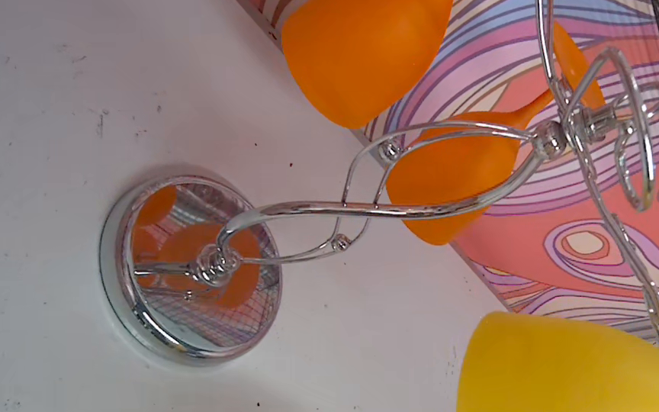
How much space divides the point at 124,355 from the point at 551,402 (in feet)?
1.055

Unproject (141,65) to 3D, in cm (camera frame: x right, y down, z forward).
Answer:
(-14.3, -10.1, 49.4)

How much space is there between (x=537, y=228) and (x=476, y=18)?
33.9cm

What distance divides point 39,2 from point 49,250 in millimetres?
169

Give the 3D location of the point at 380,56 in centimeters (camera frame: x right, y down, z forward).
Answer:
(3.7, -8.8, 35.1)

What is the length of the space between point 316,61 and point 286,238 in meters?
0.220

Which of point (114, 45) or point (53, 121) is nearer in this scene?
point (53, 121)

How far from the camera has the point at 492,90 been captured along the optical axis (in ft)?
2.074

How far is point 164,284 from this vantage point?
424 millimetres

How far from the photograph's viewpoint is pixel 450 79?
63.8cm

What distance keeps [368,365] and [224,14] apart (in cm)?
36.9

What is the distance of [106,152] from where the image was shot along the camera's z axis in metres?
0.448

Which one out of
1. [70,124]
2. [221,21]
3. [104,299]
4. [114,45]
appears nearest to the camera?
[104,299]

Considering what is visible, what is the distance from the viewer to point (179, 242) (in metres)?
0.444

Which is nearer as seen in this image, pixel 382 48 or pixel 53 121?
pixel 382 48

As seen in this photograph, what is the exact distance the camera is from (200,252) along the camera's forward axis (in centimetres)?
44.7

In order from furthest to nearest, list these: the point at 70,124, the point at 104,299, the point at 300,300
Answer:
1. the point at 300,300
2. the point at 70,124
3. the point at 104,299

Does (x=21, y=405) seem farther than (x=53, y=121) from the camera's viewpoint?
No

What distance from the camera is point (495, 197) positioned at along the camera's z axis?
0.329m

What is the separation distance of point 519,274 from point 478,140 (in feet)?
1.813

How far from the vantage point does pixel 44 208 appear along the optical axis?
404mm

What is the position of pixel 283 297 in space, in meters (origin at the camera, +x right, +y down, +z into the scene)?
(-0.041, 0.086, 0.523)

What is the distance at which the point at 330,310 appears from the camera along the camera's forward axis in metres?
0.564
